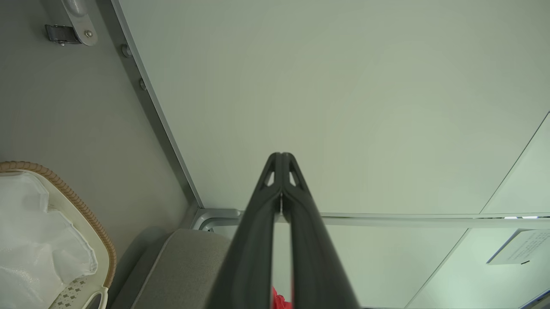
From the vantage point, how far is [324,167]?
715 mm

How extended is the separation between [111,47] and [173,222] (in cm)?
63.4

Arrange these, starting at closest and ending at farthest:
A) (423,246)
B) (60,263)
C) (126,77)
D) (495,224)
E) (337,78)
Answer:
(60,263) < (337,78) < (126,77) < (495,224) < (423,246)

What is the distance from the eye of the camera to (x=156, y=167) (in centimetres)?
72.9

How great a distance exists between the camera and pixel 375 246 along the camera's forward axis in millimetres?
946

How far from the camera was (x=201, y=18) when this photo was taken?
0.489 m

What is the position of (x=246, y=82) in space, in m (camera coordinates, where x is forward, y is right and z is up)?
(0.570, -0.079, 0.178)

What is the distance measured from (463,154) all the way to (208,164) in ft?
2.697

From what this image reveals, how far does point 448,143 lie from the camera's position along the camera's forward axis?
59.4cm

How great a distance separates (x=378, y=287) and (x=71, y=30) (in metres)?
1.654

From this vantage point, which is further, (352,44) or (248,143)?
(248,143)

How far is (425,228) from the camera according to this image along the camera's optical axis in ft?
2.708

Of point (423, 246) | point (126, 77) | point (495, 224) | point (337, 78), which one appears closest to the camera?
point (337, 78)

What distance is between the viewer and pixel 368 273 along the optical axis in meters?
1.091

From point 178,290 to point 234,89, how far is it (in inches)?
21.48

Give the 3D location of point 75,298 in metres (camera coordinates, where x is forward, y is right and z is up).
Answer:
(0.344, -0.357, -0.271)

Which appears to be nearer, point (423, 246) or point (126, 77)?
point (126, 77)

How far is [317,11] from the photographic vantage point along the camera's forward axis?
1.502 ft

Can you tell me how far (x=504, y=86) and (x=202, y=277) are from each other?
903 millimetres

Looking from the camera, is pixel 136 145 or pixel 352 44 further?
pixel 136 145

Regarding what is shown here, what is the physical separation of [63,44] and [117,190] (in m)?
0.375

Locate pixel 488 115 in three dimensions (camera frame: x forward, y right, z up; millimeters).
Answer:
(531, 565, 84)

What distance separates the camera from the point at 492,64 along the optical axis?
1.513 feet
